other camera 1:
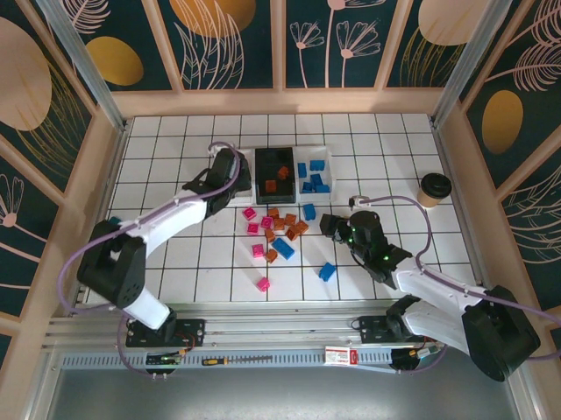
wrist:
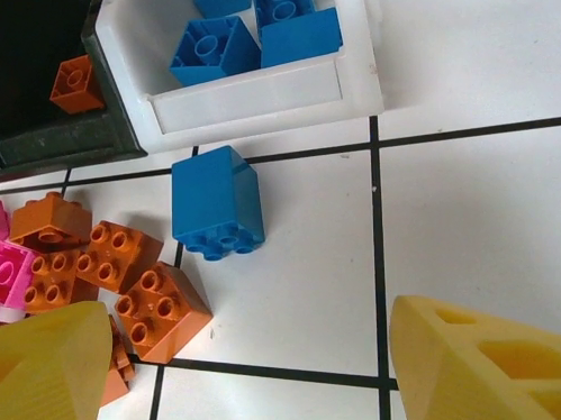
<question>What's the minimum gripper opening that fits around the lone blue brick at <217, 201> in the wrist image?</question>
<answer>0.042 metres.</answer>
